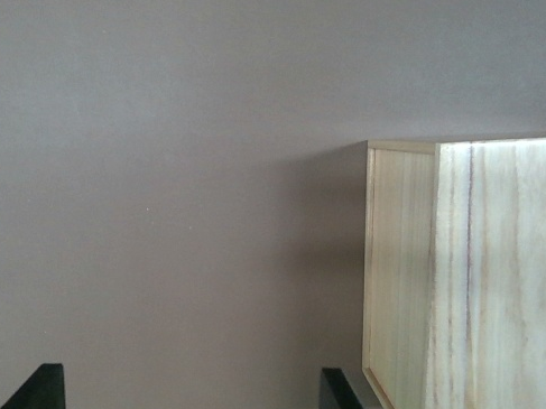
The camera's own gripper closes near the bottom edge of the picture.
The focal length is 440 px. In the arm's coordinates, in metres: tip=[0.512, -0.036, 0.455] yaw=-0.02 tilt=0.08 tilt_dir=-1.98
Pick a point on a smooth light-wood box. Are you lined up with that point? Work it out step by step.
Smooth light-wood box: at (469, 308)
Going straight down, the gripper lands at: (223, 219)
Error right in the image ≈ 0.240 m
Error up in the image ≈ -0.059 m
Image right, in the arm's axes = (cos(yaw), sin(yaw)) = (cos(-0.02), sin(-0.02)) = (1.000, -0.020)
Image up, in the arm's axes = (-sin(yaw), cos(yaw)) = (0.020, 1.000)
Move = error right × image right + error up × image up = 0.240 × (1.000, -0.020) + (-0.059) × (0.020, 1.000) = (0.239, -0.064) m
New position = tip + move = (0.512, -0.036) + (0.239, -0.064) = (0.751, -0.100) m
Length of the move = √(0.239² + (-0.064)²) = 0.247 m
Lined up (within 0.02 m)? 0.247 ≥ 0.02, so no
